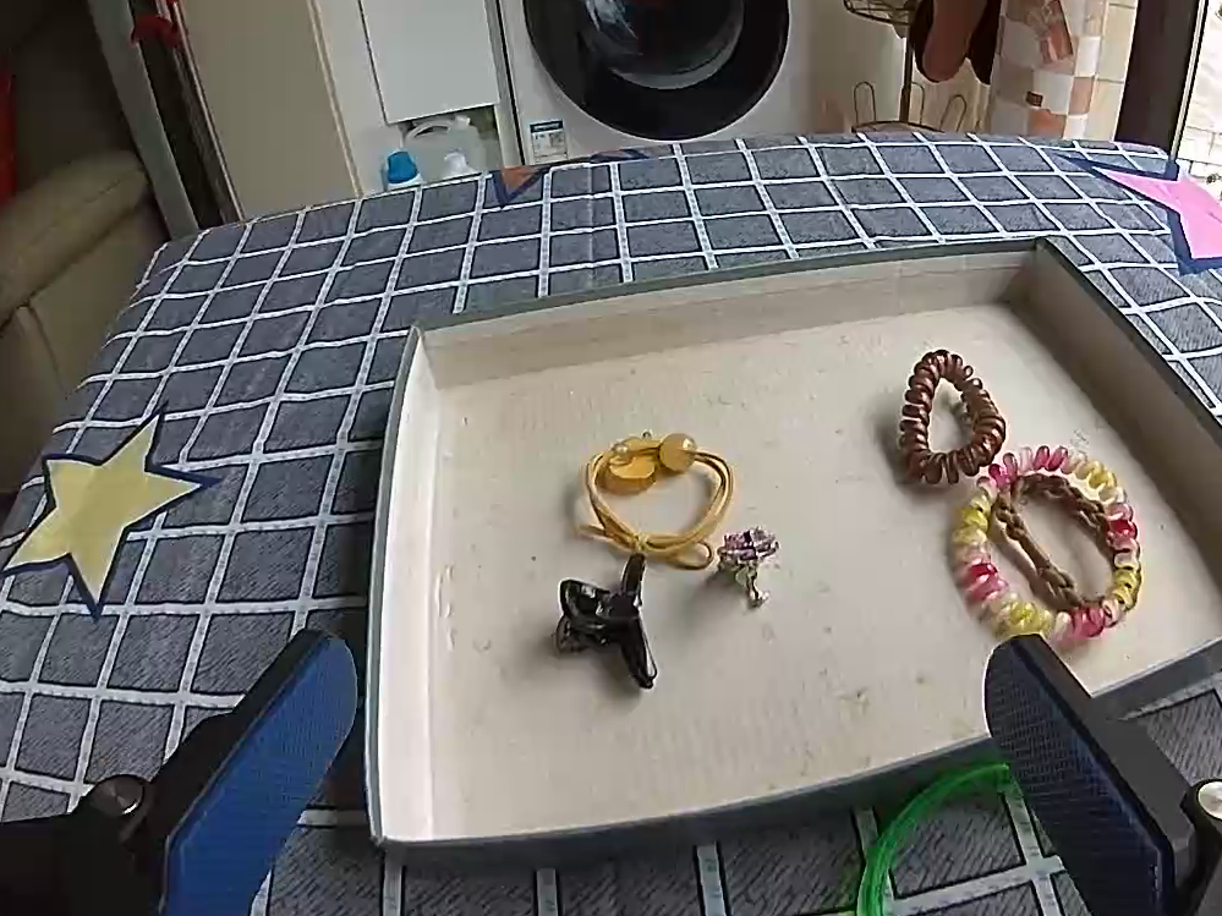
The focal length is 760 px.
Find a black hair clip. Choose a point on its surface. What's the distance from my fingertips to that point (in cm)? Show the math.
Where the fingertips would meet: pixel (665, 617), depth ≈ 13.1 cm
Black hair clip: pixel (599, 618), depth ≈ 20.8 cm
Forward = object depth - fingertip depth = 20.8 - 13.1 = 7.7 cm
Right of the fingertips ≈ -1.9 cm
Down from the fingertips ≈ 2.1 cm
Straight-line distance = sqrt(forward^2 + right^2 + down^2) = sqrt(7.7^2 + (-1.9)^2 + 2.1^2) = 8.2 cm
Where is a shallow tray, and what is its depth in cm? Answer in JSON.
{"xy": [838, 690], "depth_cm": 20.3}
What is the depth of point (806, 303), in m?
0.319
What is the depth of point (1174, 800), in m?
0.062
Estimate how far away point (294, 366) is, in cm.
34.1
